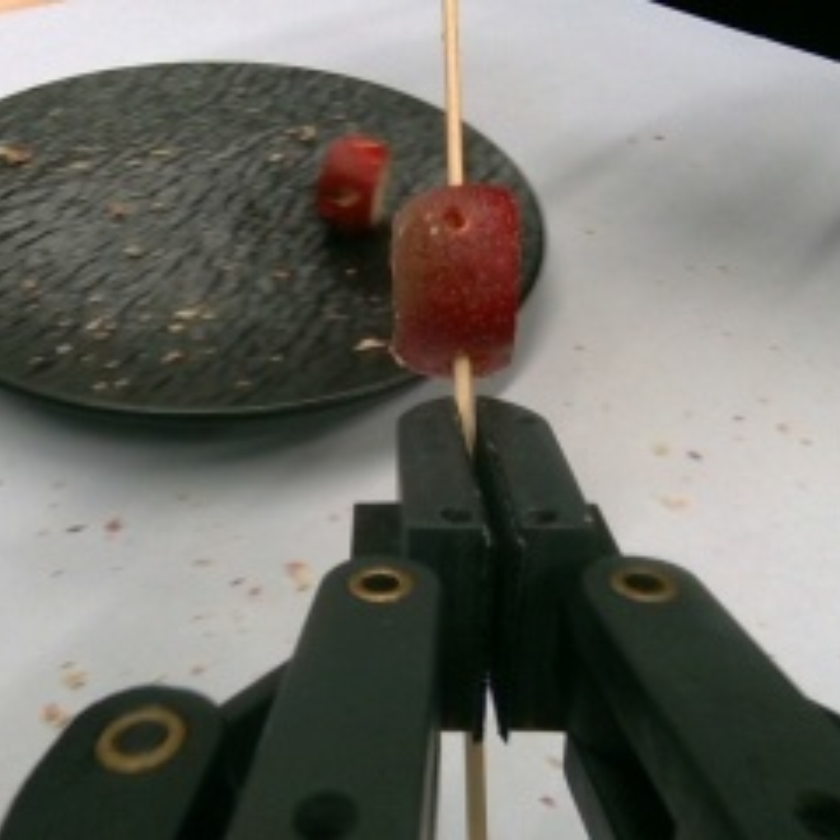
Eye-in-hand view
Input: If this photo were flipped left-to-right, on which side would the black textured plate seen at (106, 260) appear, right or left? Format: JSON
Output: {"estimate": "right"}
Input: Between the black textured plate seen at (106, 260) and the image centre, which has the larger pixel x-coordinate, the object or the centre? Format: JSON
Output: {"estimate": "the centre"}
